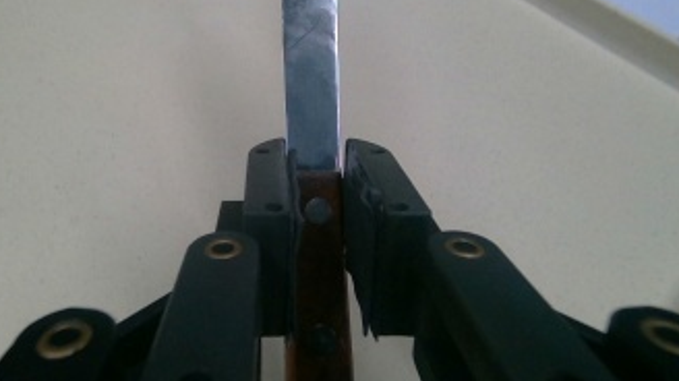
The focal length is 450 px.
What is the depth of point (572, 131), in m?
0.162
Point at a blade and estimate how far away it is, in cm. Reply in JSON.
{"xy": [309, 36], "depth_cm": 9.4}
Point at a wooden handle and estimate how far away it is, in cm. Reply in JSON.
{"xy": [315, 297], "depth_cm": 8.2}
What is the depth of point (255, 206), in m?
0.076
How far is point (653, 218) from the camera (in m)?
0.143
